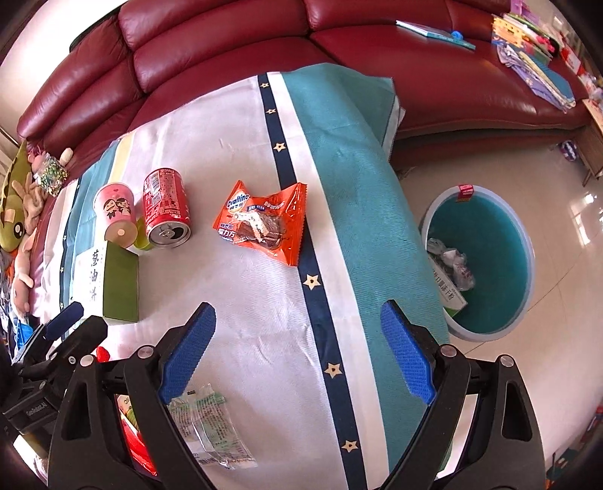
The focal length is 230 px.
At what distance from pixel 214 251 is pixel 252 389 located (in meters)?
0.156

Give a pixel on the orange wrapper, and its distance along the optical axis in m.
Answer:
(263,222), 0.220 m

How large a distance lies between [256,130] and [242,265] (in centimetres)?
20.1

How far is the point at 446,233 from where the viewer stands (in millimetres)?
404

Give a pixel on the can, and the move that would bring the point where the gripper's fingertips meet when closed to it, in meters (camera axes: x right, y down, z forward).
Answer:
(165, 207), offset (-0.150, -0.076, 0.099)

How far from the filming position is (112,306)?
0.201 metres

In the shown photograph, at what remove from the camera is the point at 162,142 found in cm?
35.5

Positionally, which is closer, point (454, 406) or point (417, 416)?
point (454, 406)

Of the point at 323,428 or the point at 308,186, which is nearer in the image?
the point at 323,428

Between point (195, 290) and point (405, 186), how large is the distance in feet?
2.510

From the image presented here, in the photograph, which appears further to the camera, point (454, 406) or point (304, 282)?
point (304, 282)

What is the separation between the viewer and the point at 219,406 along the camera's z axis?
19.1 cm

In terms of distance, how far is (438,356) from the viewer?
6.8 centimetres

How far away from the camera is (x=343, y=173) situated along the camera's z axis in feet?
0.850

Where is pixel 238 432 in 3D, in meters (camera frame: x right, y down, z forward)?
(-0.063, 0.200, 0.177)

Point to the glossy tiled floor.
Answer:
(565,188)

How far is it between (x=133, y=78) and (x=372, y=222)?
106.0cm

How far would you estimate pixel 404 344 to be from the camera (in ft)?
0.272

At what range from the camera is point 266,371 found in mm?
201

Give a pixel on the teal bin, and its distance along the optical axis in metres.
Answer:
(486, 259), 0.353 metres

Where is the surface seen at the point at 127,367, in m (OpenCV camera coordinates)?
(-0.061, 0.044, 0.057)
